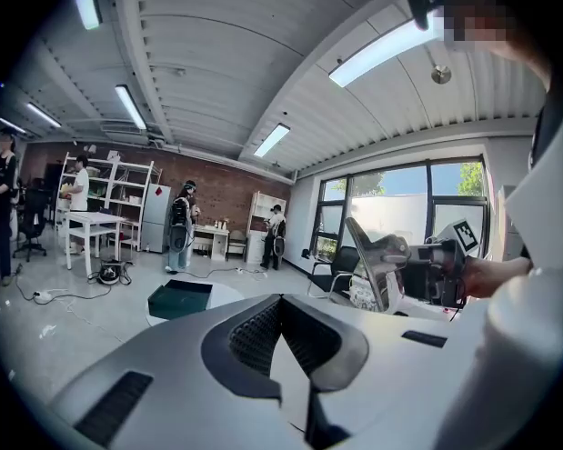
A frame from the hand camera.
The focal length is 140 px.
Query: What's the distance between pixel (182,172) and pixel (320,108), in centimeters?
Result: 349.9 cm
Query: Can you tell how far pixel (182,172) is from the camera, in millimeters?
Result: 3050 mm
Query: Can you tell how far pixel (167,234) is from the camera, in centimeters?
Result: 286.3 cm
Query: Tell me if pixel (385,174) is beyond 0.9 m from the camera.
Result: yes
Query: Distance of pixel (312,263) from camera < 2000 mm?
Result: no
